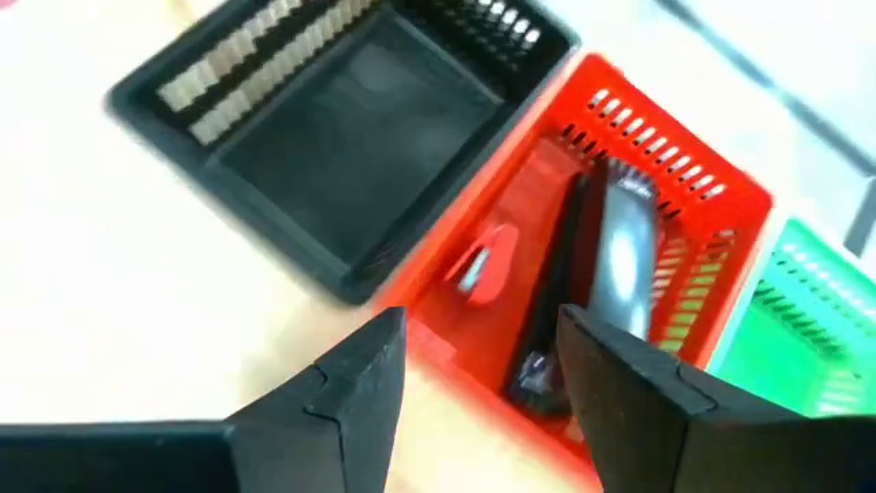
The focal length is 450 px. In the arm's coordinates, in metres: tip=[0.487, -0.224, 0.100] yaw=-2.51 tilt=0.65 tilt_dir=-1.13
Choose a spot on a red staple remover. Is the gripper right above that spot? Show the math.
Red staple remover: at (482, 264)
Going straight down, the gripper lands at: (437, 345)
Error right in the image ≈ 0.019 m
Error up in the image ≈ 0.036 m
Image right, in the arm's axes = (cos(yaw), sin(yaw)) = (cos(-2.51), sin(-2.51)) = (-0.807, -0.590)
Image up, in the arm's axes = (-sin(yaw), cos(yaw)) = (0.590, -0.807)
Move = error right * image right + error up * image up = 0.019 * (-0.807, -0.590) + 0.036 * (0.590, -0.807) = (0.006, -0.040) m
New position = tip + move = (0.487, -0.224) + (0.006, -0.040) = (0.493, -0.264) m
Length of the move = sqrt(0.006^2 + (-0.040)^2) = 0.040 m
Lined up (within 0.02 m)? 0.040 >= 0.02, so no
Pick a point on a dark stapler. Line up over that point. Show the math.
Dark stapler: at (596, 293)
Going straight down, the gripper lands at: (437, 345)
Error right in the image ≈ 0.055 m
Error up in the image ≈ 0.017 m
Image right, in the arm's axes = (cos(yaw), sin(yaw)) = (cos(-2.51), sin(-2.51)) = (-0.807, -0.590)
Image up, in the arm's axes = (-sin(yaw), cos(yaw)) = (0.590, -0.807)
Move = error right * image right + error up * image up = 0.055 * (-0.807, -0.590) + 0.017 * (0.590, -0.807) = (-0.034, -0.046) m
New position = tip + move = (0.487, -0.224) + (-0.034, -0.046) = (0.453, -0.270) m
Length of the move = sqrt((-0.034)^2 + (-0.046)^2) = 0.057 m
Lined up already (within 0.02 m)? 0.057 >= 0.02, so no
